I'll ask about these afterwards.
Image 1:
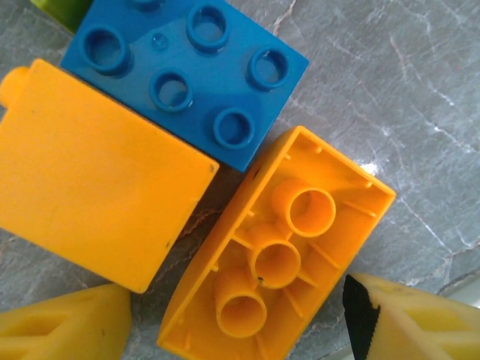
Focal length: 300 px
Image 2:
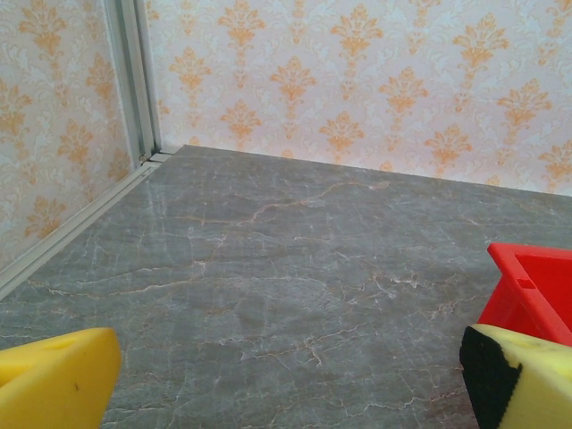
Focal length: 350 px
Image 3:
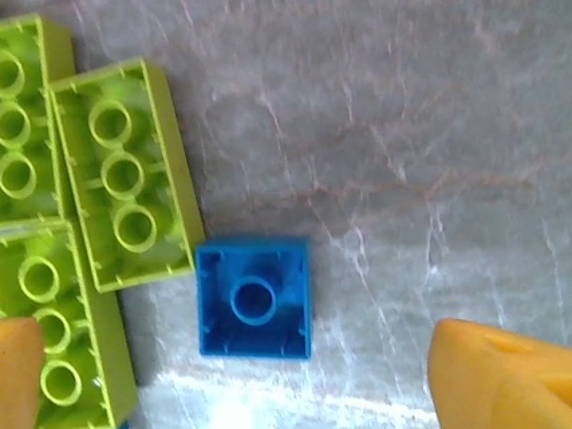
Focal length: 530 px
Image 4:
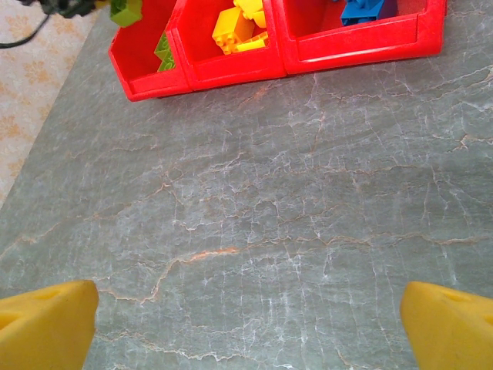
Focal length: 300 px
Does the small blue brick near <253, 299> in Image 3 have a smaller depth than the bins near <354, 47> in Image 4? yes
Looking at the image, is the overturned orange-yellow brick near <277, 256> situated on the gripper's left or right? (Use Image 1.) right
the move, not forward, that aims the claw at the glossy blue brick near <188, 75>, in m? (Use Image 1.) left 0.012, then up 0.064
